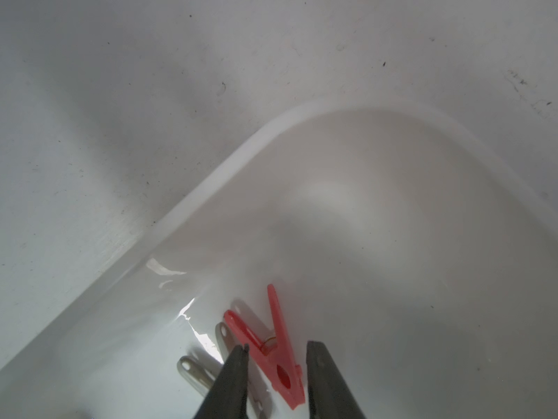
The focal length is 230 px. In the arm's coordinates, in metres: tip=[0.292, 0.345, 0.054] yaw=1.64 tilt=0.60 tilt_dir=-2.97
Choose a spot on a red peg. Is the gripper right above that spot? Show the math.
Red peg: at (272, 354)
Going straight down, the gripper lands at: (267, 321)
Gap right in the image ≈ 0.002 m
Gap up in the image ≈ -0.015 m
Image right, in the arm's axes = (cos(yaw), sin(yaw)) = (cos(1.64), sin(1.64)) = (-0.069, 0.998)
Image up, in the arm's axes = (-sin(yaw), cos(yaw)) = (-0.998, -0.069)
Move = gap right × image right + gap up × image up = 0.002 × (-0.069, 0.998) + (-0.015) × (-0.998, -0.069) = (0.015, 0.003) m
Goal = tip + move = (0.292, 0.345) + (0.015, 0.003) = (0.307, 0.348) m
Length of the move = √(0.015² + 0.003²) = 0.015 m
Lined up (within 0.02 m)? 0.015 < 0.02, so yes
